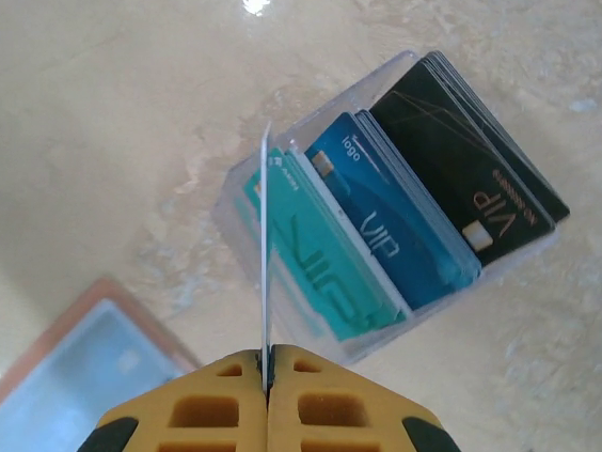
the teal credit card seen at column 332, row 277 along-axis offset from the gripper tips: 9 cm
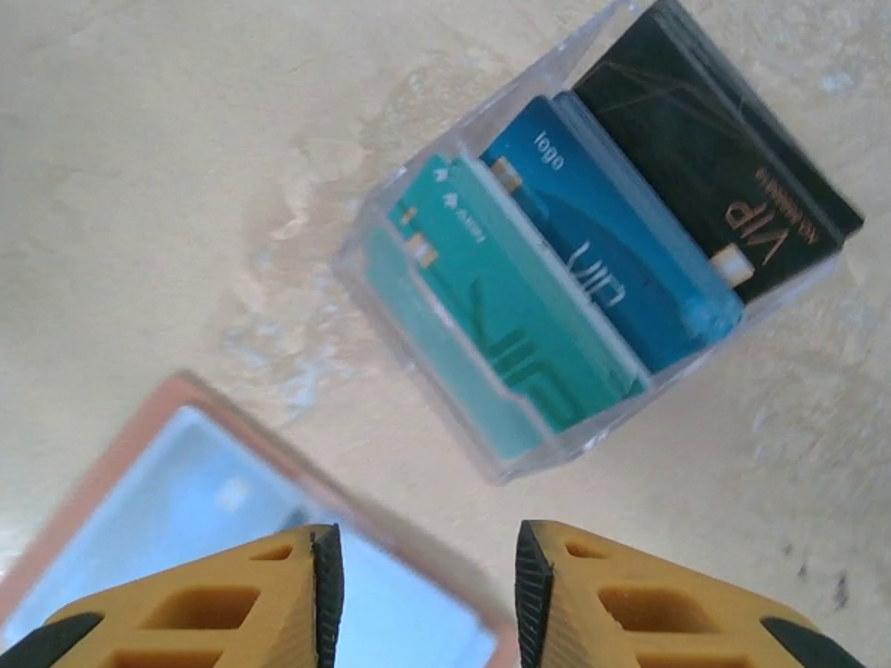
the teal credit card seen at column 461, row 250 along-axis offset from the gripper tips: 11 cm
